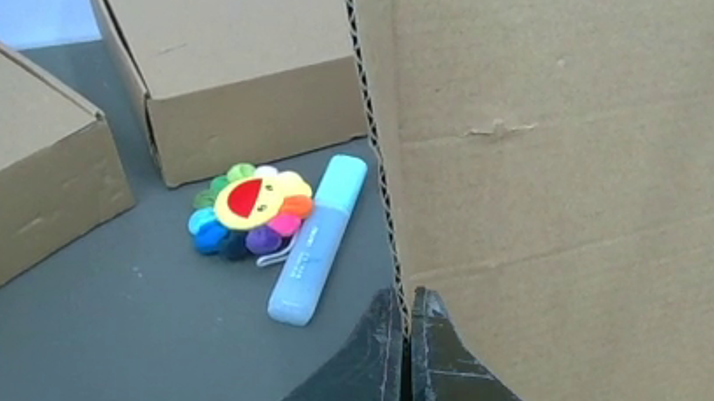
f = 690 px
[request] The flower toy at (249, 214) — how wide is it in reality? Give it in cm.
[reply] 6.8 centimetres
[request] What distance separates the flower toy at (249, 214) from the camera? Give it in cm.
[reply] 37.7 centimetres
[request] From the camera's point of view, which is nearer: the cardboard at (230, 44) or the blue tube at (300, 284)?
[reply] The blue tube
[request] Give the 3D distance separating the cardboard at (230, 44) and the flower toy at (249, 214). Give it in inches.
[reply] 4.4 inches
